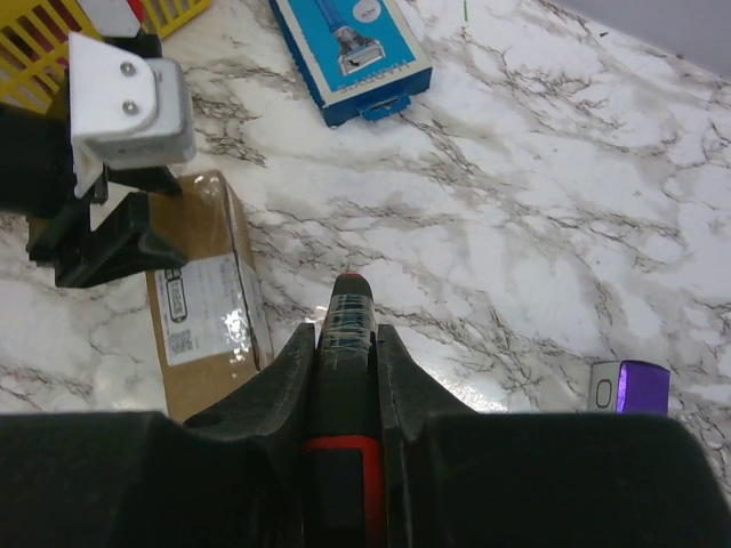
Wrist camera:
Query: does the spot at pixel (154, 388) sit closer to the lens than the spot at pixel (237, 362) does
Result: no
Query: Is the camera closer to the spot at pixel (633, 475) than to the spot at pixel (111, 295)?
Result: yes
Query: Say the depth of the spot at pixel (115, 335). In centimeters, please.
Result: 41.0 cm
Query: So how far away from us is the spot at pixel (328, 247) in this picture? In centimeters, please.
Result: 42.9 cm
